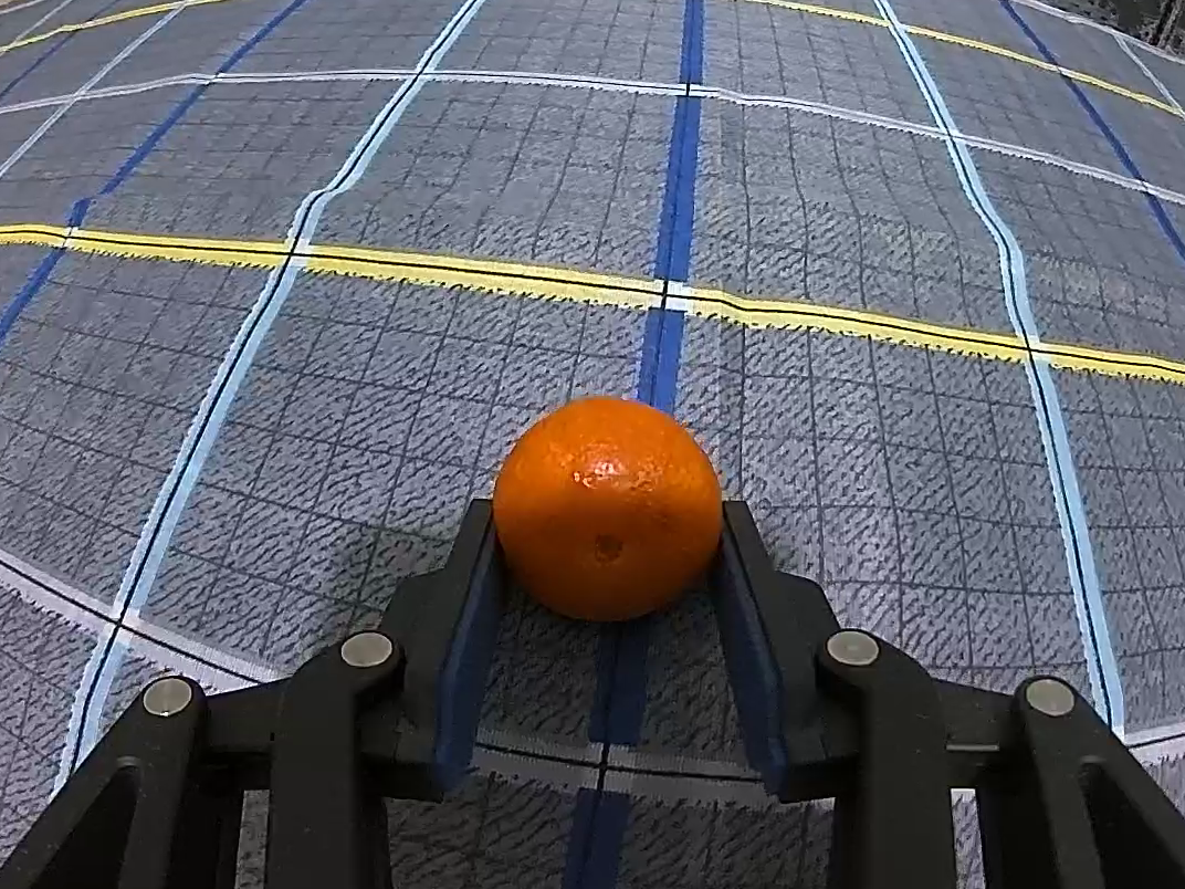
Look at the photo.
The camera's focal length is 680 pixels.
From the image, the width of the orange is estimated at 3.7cm.
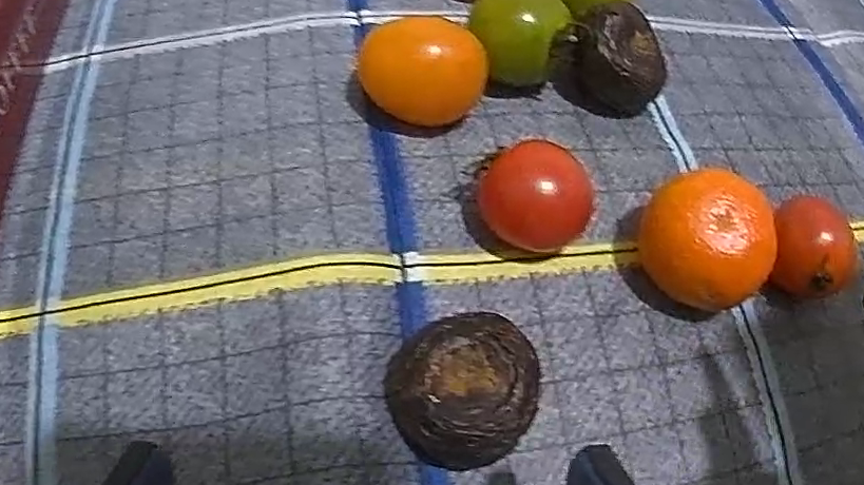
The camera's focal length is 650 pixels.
From the image, the width of the brown fruit is estimated at 3.6cm.
